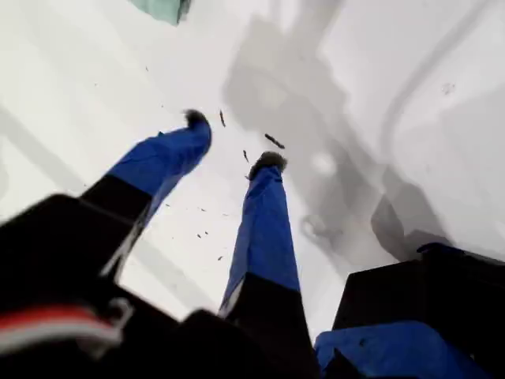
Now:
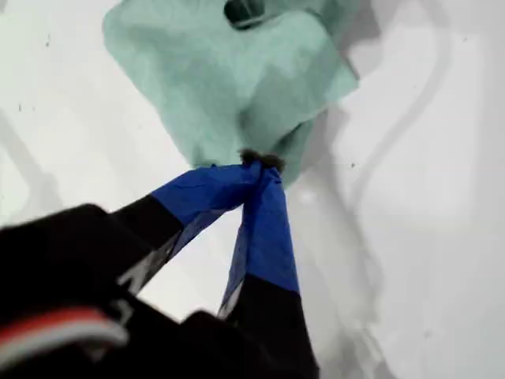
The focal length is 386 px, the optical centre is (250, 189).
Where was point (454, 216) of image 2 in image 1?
out of view
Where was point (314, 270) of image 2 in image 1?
[288, 64]
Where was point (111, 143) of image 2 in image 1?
[18, 12]
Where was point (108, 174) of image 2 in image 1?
[32, 55]
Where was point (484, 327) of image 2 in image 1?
out of view
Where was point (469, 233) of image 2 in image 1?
out of view
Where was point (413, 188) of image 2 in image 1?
out of view
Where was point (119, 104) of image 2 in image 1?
out of view
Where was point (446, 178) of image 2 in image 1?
out of view
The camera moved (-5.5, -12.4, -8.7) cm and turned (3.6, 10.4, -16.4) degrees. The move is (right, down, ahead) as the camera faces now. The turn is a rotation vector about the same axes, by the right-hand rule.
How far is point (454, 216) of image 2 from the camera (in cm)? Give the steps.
Same point in image 1: out of view, so can't triangulate
Depth by eye ~ 26.8 cm
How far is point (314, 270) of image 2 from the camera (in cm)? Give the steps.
Same point in image 1: (288, 64)
Lens distortion: small
Without the rotation = (288, 64) rotated by (-3.6, -10.4, 16.4) degrees = (248, 97)
Disparity in y = 97 - 270 = -173 px
Pixels from centre = 97 - 189 = -92 px
Depth = (focal length * move down - pixels from centre * move ahead) / disparity = (386 * (-12.4) - (-92) * (-8.7)) / (-173) = (-4786.4 - 800.4) / (-173) = -5586.8 / (-173) = 32.3 cm
